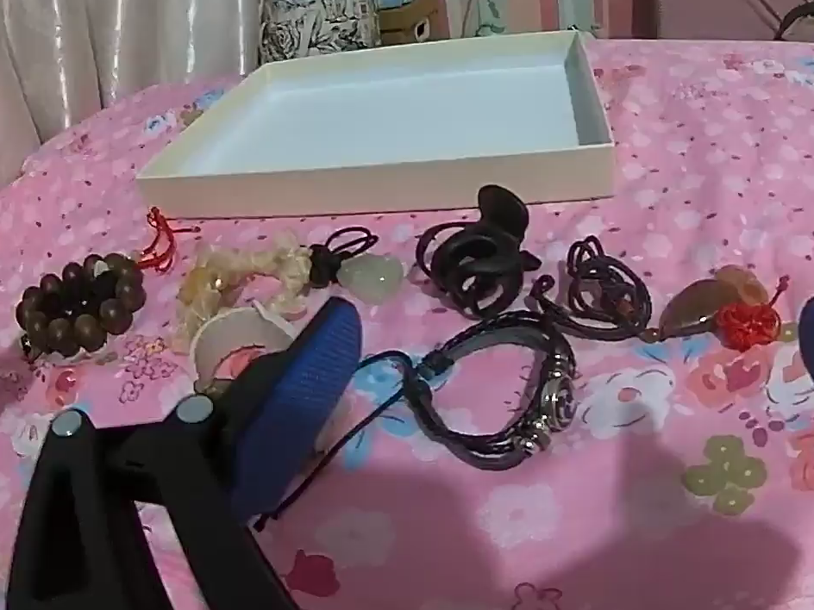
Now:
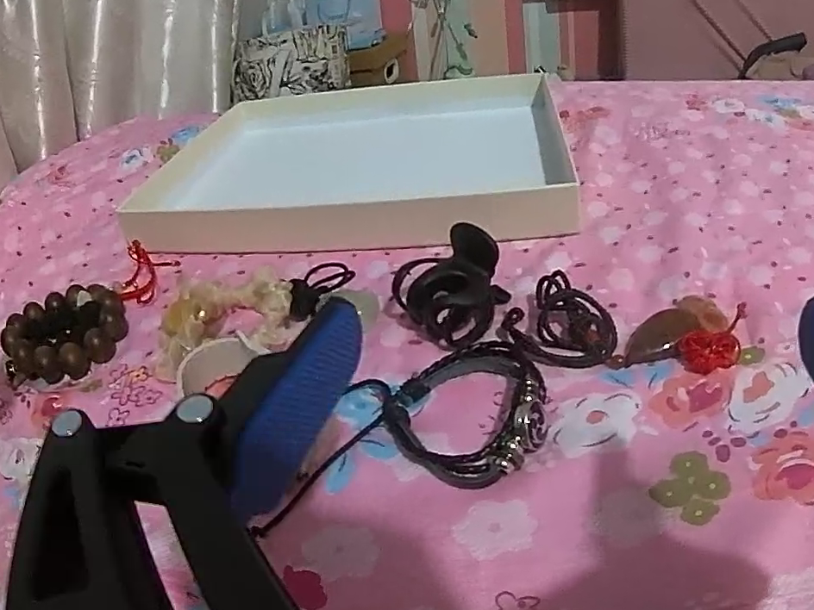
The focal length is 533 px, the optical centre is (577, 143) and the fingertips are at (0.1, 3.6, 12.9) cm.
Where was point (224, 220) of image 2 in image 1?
[246, 184]
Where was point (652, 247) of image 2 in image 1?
[689, 212]
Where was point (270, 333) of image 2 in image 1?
[288, 301]
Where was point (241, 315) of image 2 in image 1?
[260, 283]
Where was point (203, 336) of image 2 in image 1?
[219, 305]
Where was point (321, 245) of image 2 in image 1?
[344, 208]
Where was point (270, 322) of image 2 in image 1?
[288, 290]
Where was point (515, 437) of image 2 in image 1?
[542, 416]
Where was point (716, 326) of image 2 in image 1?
[755, 298]
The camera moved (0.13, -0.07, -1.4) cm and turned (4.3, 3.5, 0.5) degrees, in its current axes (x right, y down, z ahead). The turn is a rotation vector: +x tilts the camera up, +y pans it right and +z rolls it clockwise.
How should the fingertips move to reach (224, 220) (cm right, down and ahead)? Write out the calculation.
Same point in image 1: (246, 184)
Lens distortion: too large to triangulate
Estimated depth ≈ 27.3 cm
Right of the camera ≈ -21.7 cm
Down from the camera ≈ 4.8 cm
Offset = (right, down, depth) - fingertips = (-21.7, 4.8, 27.3) - (0.1, 3.6, 12.9) = (-21.8, 1.2, 14.4) cm
Between the fingers? no
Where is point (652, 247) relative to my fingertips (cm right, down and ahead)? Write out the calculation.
Same point in image 1: (689, 212)
Lens distortion: small
Corrected for the turn = (689, 212) rotated by (-4.3, -3.5, -0.5) degrees = (657, 251)
Shift in x = 657 - 652 = 5 px, too small to triangulate
Estimated depth ≈ 29.5 cm
Right of the camera ≈ 4.3 cm
Down from the camera ≈ 5.9 cm
Offset = (right, down, depth) - fingertips = (4.3, 5.9, 29.5) - (0.1, 3.6, 12.9) = (4.2, 2.3, 16.6) cm
Between the fingers? no
